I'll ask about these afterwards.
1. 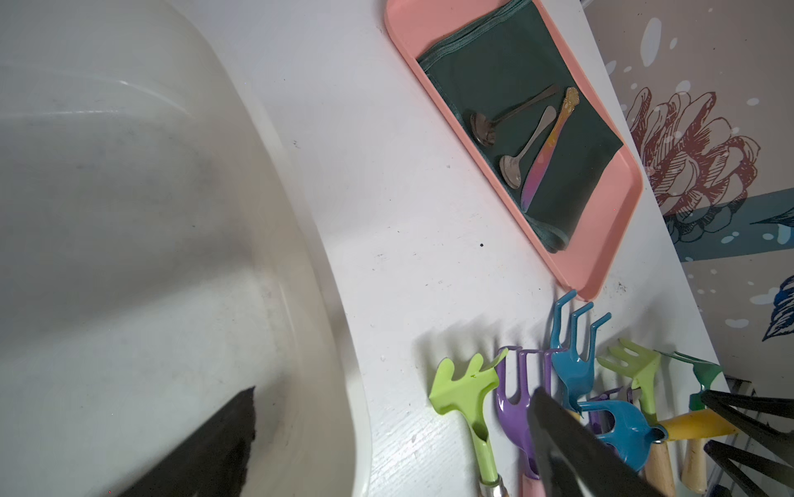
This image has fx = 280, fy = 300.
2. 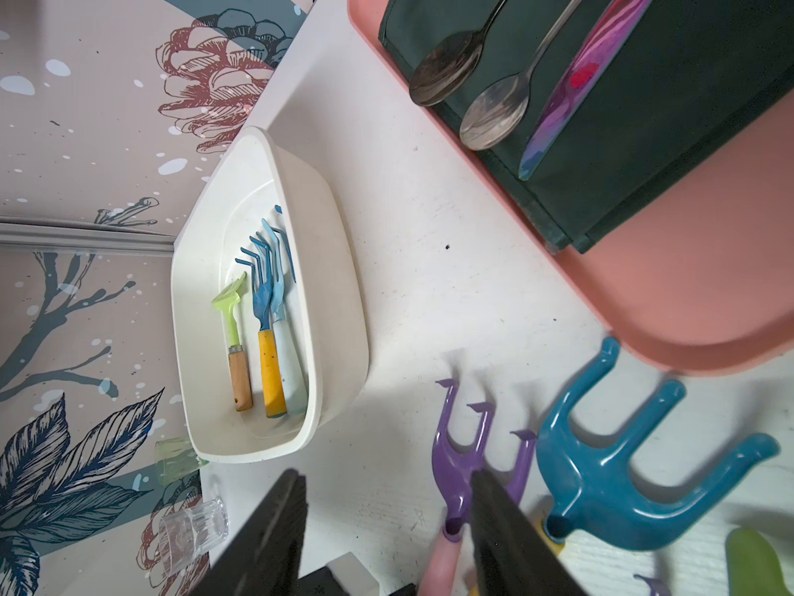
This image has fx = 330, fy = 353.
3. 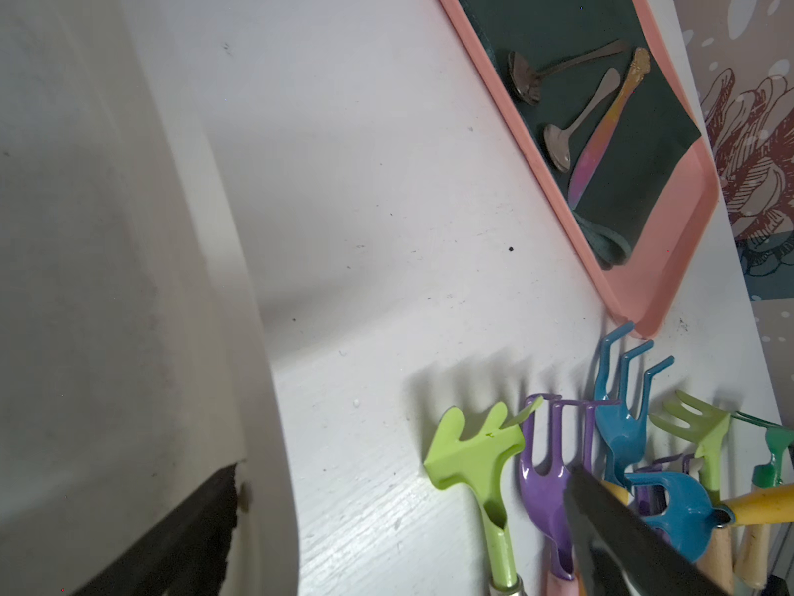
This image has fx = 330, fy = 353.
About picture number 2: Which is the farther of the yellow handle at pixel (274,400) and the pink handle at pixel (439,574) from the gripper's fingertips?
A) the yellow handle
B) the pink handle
A) the yellow handle
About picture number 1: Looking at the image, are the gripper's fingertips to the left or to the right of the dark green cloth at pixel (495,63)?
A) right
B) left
B) left
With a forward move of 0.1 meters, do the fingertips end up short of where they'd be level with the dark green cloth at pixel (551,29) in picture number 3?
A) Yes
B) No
A) Yes
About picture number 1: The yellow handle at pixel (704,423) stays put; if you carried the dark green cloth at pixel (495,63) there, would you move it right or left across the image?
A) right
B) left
A) right
